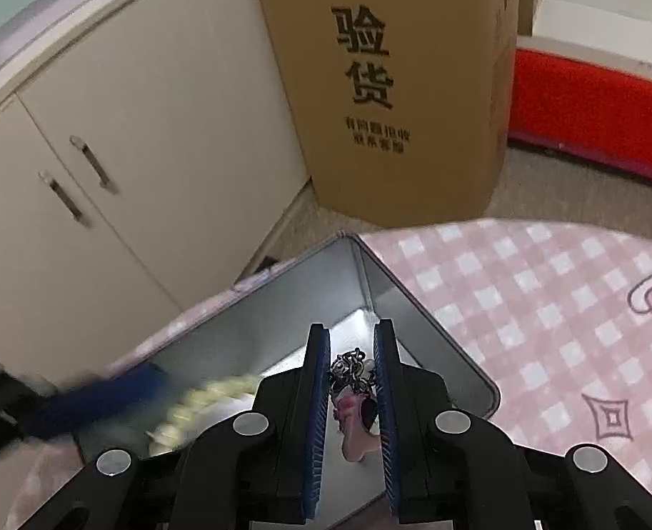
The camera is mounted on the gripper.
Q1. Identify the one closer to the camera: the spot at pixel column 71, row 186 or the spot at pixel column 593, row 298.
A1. The spot at pixel column 593, row 298

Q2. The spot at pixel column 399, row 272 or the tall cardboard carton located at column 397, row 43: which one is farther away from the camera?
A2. The tall cardboard carton located at column 397, row 43

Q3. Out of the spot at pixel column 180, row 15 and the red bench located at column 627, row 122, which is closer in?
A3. The spot at pixel column 180, row 15

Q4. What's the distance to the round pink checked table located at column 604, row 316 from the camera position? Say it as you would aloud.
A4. Twenty centimetres

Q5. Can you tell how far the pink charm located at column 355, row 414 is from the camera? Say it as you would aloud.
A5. Thirteen centimetres

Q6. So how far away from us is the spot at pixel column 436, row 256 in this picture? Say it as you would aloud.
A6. Twenty-four centimetres

